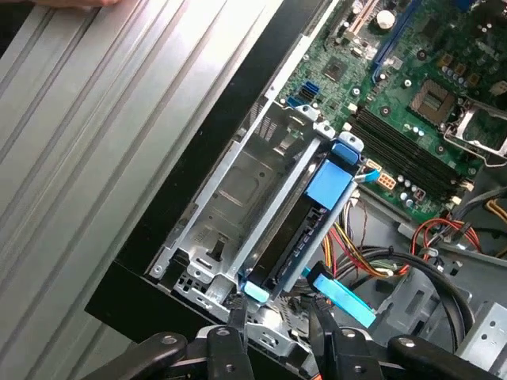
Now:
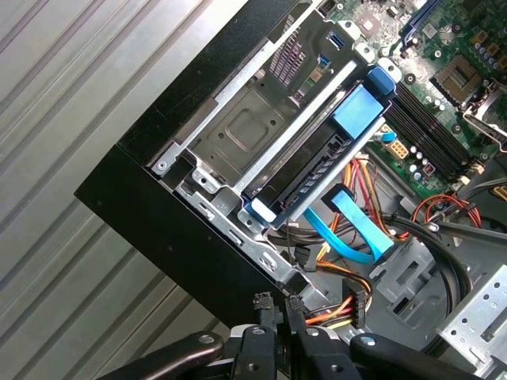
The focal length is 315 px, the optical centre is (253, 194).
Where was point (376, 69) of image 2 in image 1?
[338, 145]
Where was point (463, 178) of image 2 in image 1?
[454, 198]
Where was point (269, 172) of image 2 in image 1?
[258, 250]
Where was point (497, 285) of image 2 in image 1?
[492, 324]
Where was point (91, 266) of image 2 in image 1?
[115, 337]
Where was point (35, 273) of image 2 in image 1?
[64, 352]
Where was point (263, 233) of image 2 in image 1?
[261, 310]
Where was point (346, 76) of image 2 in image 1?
[313, 151]
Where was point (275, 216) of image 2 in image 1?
[268, 295]
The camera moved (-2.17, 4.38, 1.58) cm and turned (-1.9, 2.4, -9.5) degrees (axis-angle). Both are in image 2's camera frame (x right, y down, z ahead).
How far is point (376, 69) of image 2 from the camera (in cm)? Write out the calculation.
In image 1: (338, 145)
Lens distortion: small
Without the rotation = (338, 145) rotated by (1.9, -2.4, 9.5) degrees = (332, 148)
Parallax in y = 148 - 69 = 79 px
Pixels from centre = 148 - 194 = -46 px
Depth = (focal length * move down - pixels from centre * move ahead) / parallax = (315 * 4.38 - (-46) * 1.58) / 79 = (1379.7 - (-72.68)) / 79 = 1452.38 / 79 = 18.4 cm
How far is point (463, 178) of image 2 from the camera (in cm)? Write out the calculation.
In image 1: (454, 198)
Lens distortion: small
Without the rotation = (454, 198) rotated by (1.9, -2.4, 9.5) degrees = (433, 219)
Parallax in y = 219 - 178 = 41 px
Pixels from centre = 219 - 194 = 25 px
Depth = (focal length * move down - pixels from centre * move ahead) / parallax = (315 * 4.38 - 25 * 1.58) / 41 = (1379.7 - 39.5) / 41 = 1340.2 / 41 = 32.7 cm
